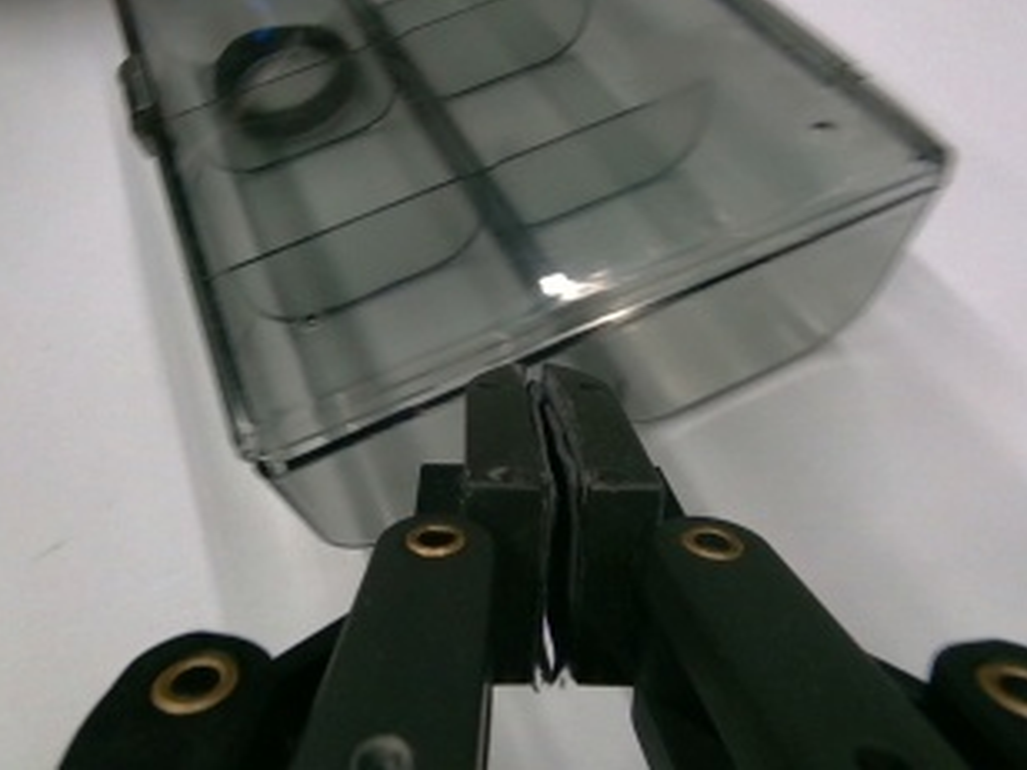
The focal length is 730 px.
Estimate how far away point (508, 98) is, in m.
0.214
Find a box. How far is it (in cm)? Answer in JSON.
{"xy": [505, 171], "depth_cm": 19.7}
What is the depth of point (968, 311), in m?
0.157
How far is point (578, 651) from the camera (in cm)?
7.5
